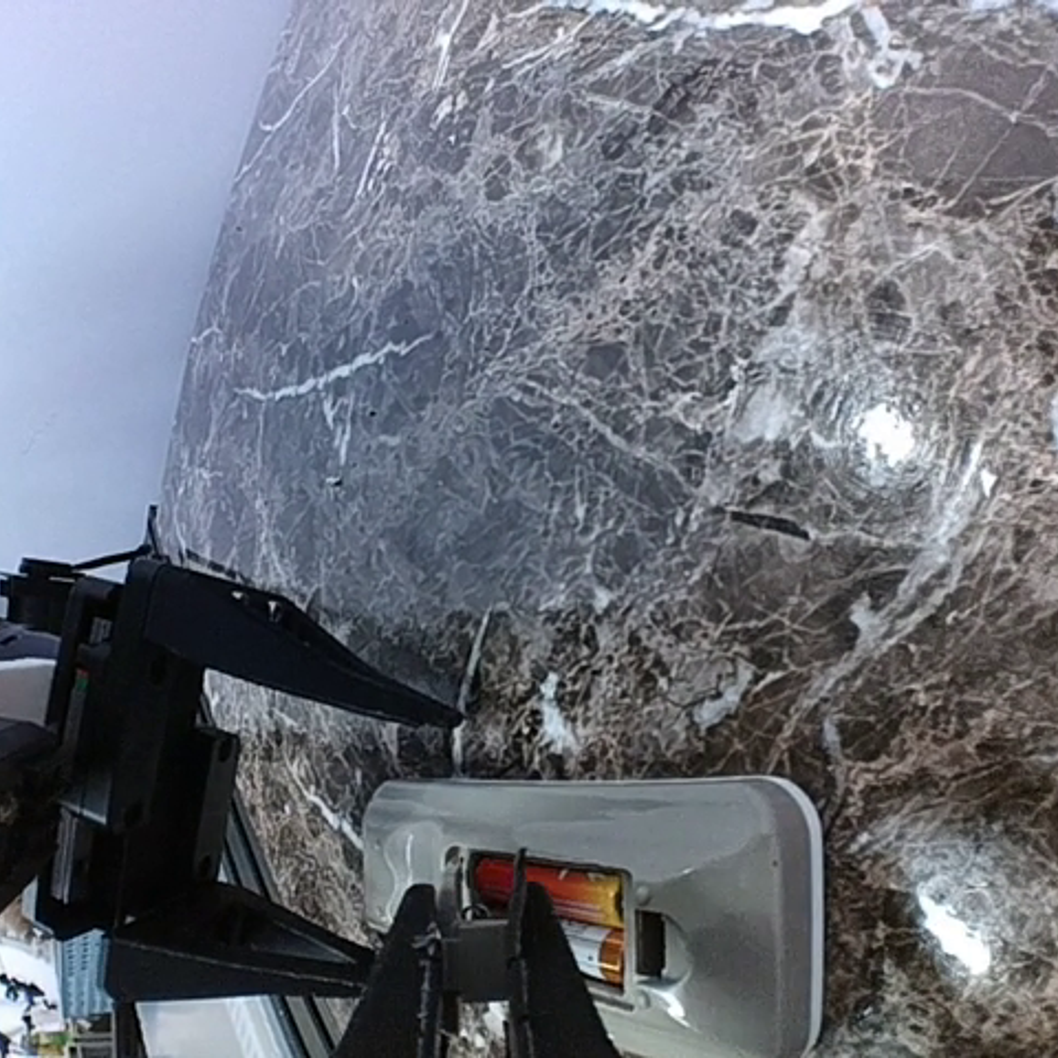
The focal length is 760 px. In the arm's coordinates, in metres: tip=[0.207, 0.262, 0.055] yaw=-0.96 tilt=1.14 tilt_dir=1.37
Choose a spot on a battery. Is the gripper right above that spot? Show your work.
Battery: at (587, 898)
Spot straight below the gripper: (627, 885)
Error right in the picture ≈ -0.009 m
Error up in the picture ≈ -0.004 m
Picture right, in the arm's axes = (cos(yaw), sin(yaw)) = (cos(-0.96), sin(-0.96)) = (0.574, -0.819)
Picture up, in the arm's axes = (-sin(yaw), cos(yaw)) = (0.819, 0.574)
Move = error right × picture right + error up × picture up = -0.009 × (0.574, -0.819) + (-0.004) × (0.819, 0.574) = (-0.008, 0.005) m
Goal = tip + move = (0.207, 0.262) + (-0.008, 0.005) = (0.199, 0.267) m
Length of the move = √((-0.008)² + 0.005²) = 0.009 m
Lined up (within 0.02 m)? 0.009 < 0.02, so yes
